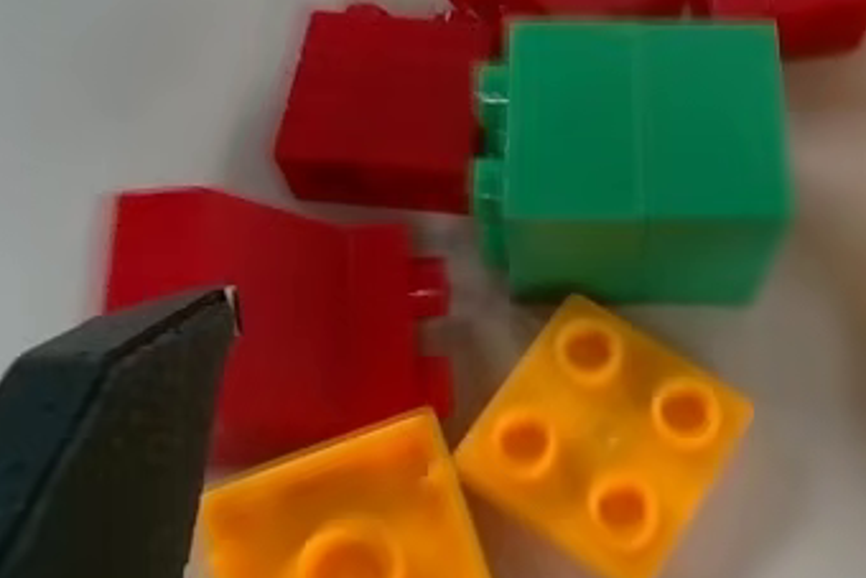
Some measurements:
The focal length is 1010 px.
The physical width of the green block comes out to 0.040 meters.
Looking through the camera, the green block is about 0.125 meters away.
